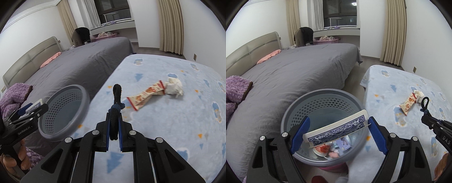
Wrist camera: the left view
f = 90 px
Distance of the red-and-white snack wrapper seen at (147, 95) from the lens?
0.221 m
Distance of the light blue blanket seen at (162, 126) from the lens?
0.179 m
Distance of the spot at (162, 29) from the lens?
1.125 m
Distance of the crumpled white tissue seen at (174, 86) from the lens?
0.198 m
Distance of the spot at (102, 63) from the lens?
0.697 m
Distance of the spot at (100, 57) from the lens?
0.669 m
